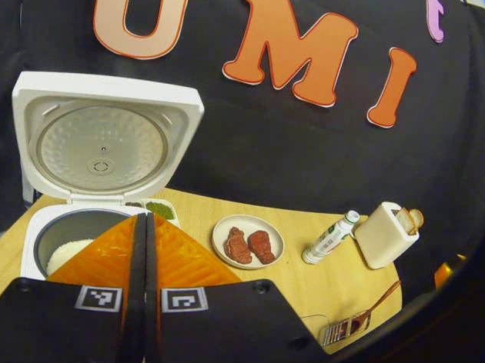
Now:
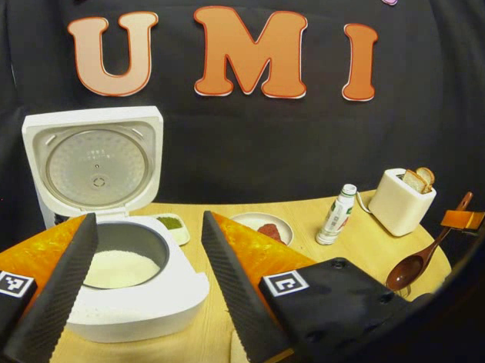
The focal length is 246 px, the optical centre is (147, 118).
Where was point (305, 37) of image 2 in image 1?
[351, 47]
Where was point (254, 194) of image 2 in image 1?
[250, 195]
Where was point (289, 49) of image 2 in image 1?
[332, 55]
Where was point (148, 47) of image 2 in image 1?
[182, 12]
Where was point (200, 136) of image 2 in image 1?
[212, 122]
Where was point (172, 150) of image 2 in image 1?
hidden
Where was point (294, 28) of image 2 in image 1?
[343, 34]
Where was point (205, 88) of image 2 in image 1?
[233, 71]
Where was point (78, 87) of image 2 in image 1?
[91, 40]
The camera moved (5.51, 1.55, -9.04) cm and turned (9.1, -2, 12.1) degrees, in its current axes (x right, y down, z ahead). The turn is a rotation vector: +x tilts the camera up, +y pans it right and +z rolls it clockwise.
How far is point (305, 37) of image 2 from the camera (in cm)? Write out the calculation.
Same point in image 1: (351, 47)
Lens distortion: too large to triangulate
Estimated depth ≈ 59.1 cm
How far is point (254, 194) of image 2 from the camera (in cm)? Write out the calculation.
Same point in image 1: (250, 195)
Lens distortion: too large to triangulate
Estimated depth ≈ 76.1 cm
